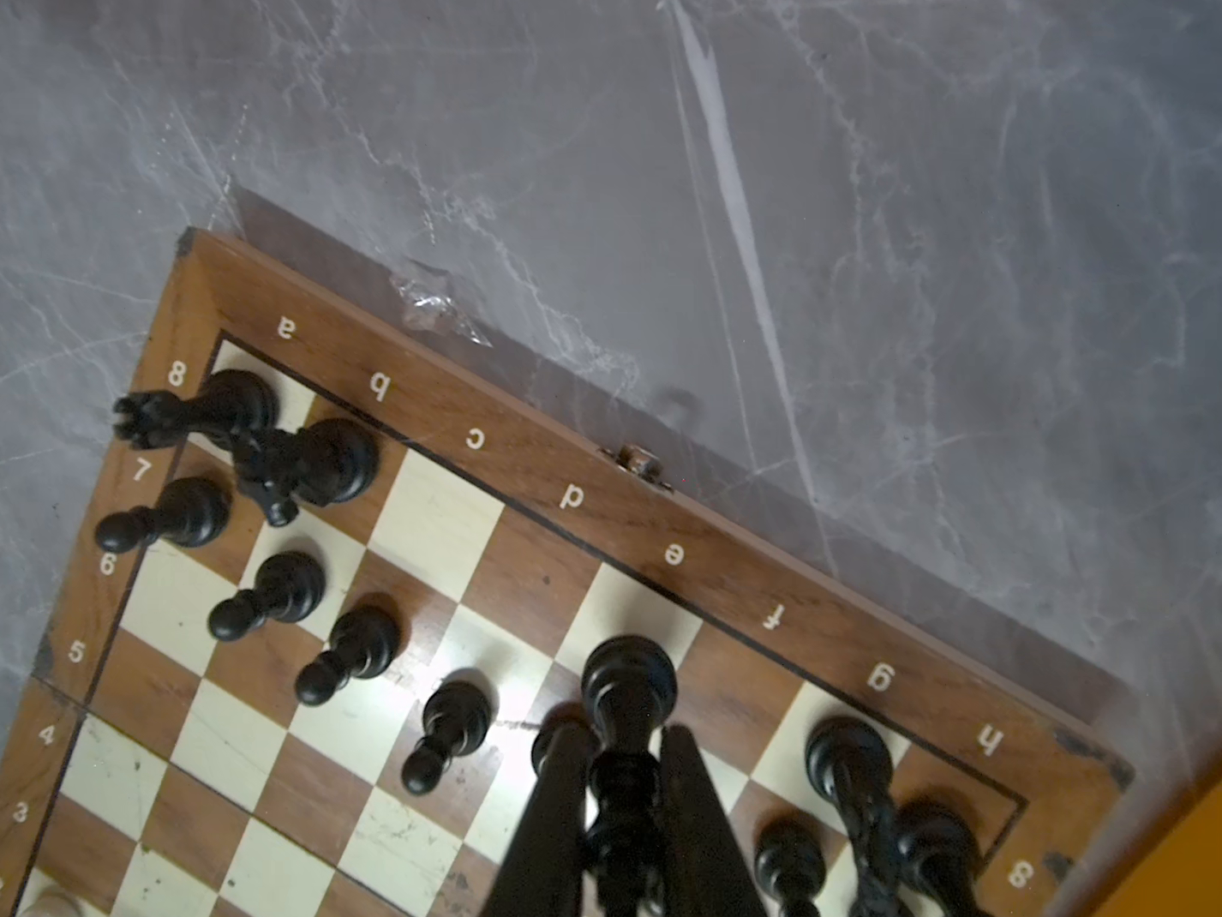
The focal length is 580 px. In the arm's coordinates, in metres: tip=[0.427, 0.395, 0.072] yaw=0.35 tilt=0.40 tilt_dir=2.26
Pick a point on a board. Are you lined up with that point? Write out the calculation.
Board: pixel (215, 808)
Spot straight below the gripper: (615, 756)
Gap right in the picture ≈ -0.111 m
Gap up in the picture ≈ -0.048 m
Picture right, in the arm's axes = (cos(yaw), sin(yaw)) = (cos(0.35), sin(0.35)) = (0.939, 0.343)
Picture up, in the arm's axes = (-sin(yaw), cos(yaw)) = (-0.343, 0.939)
Move = gap right * picture right + gap up * picture up = -0.111 * (0.939, 0.343) + (-0.048) * (-0.343, 0.939) = (-0.088, -0.083) m
Goal = tip + move = (0.427, 0.395) + (-0.088, -0.083) = (0.339, 0.312) m
Length of the move = sqrt((-0.088)^2 + (-0.083)^2) = 0.121 m
Lined up (within 0.02 m)? 0.121 >= 0.02, so no
